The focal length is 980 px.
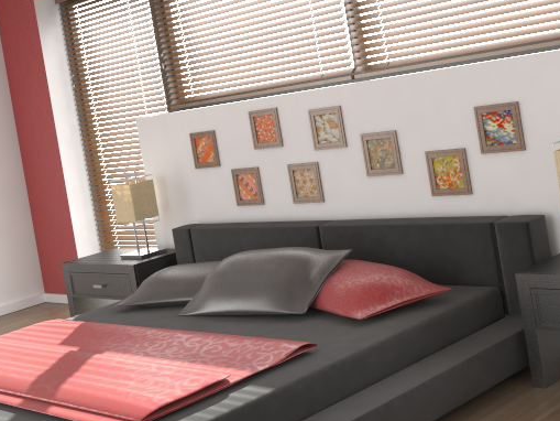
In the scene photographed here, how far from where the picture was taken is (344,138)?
184 inches

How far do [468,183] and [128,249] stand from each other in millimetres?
2390

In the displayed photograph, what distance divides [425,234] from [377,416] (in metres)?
1.24

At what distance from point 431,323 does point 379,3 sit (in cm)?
180

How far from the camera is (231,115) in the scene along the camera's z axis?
5.18 meters

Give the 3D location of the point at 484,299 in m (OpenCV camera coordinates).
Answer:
(0.79, 0.34, 3.97)

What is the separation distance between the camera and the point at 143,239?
20.8 feet

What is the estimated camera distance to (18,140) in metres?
6.84

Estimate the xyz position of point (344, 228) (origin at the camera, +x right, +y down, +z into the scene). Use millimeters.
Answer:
(293, 80, 4560)

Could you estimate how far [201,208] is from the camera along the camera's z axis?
216 inches

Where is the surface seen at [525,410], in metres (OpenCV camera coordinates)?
(0.84, 0.68, 3.55)

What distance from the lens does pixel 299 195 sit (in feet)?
16.3

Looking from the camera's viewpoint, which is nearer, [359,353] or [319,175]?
[359,353]

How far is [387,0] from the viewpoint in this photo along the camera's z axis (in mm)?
4774

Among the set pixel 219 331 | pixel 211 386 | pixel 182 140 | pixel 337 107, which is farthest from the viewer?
pixel 182 140

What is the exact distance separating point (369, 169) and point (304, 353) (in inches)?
53.8

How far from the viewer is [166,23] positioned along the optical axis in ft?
19.2

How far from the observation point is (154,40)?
5914 millimetres

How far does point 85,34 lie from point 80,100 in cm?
45

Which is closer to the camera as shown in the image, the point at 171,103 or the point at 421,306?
the point at 421,306

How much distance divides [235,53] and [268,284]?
1.80 metres

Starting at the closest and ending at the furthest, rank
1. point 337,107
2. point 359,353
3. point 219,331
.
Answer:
1. point 359,353
2. point 219,331
3. point 337,107

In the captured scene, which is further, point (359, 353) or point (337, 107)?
point (337, 107)
